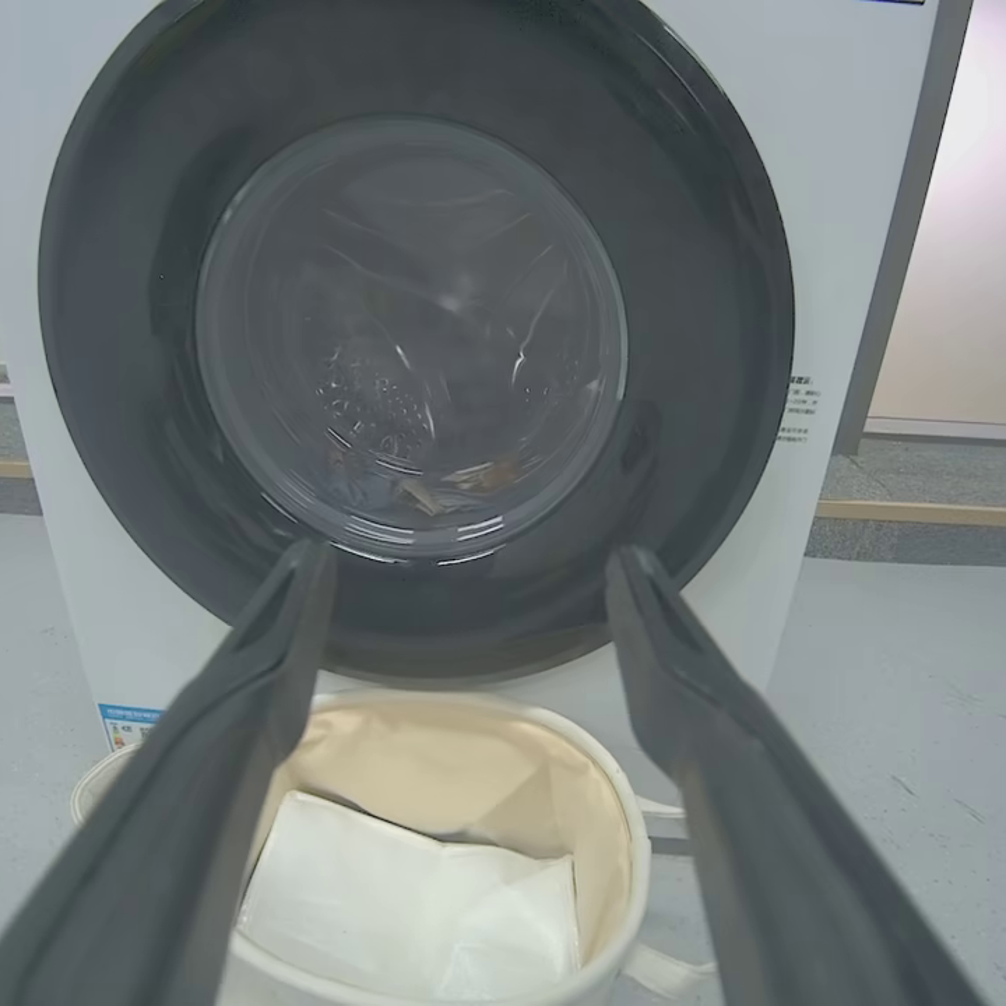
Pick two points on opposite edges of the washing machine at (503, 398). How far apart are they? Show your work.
Real size ≈ 59.6 cm
Edges: (16, 398), (843, 398)
Size in the image = 843 - 16 = 827 px
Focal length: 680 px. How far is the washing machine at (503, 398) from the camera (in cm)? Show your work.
Distance from the camera = focal length * real size / size in the image = 680 * 59.6 / 827 = 49.0 cm
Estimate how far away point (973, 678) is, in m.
0.947
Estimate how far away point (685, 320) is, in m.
0.423
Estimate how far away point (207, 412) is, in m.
0.505
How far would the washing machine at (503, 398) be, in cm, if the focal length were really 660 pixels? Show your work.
Distance from the camera = focal length * real size / size in the image = 660 * 59.6 / 827 = 47.6 cm
